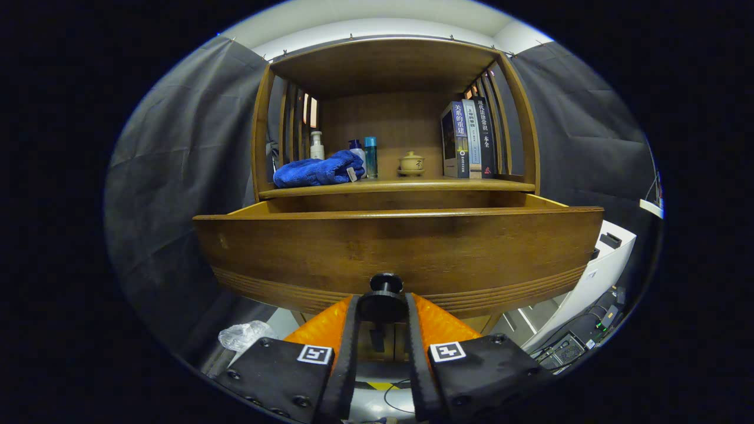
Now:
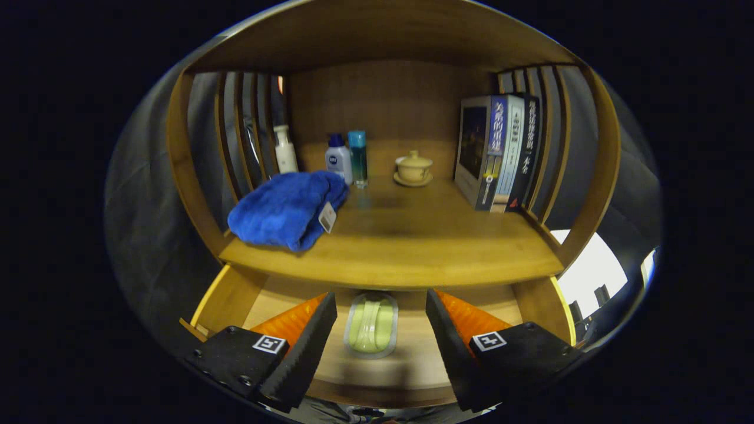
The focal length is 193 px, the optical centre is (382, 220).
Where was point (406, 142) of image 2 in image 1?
[405, 149]
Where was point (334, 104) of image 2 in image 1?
[353, 123]
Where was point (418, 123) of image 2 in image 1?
[412, 135]
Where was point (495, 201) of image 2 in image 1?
[471, 169]
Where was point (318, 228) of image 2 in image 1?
[345, 177]
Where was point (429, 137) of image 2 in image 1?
[421, 144]
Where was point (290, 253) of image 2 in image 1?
[323, 186]
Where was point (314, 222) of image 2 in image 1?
[343, 172]
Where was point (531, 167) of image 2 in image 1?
[490, 143]
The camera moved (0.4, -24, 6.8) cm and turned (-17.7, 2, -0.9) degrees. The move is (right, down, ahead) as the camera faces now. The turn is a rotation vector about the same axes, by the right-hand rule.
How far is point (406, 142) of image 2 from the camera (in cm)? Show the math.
In image 1: (405, 149)
Lens distortion: too large to triangulate
Depth ≈ 45.7 cm
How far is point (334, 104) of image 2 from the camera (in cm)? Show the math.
In image 1: (353, 123)
Lens distortion: too large to triangulate
Depth ≈ 39.5 cm
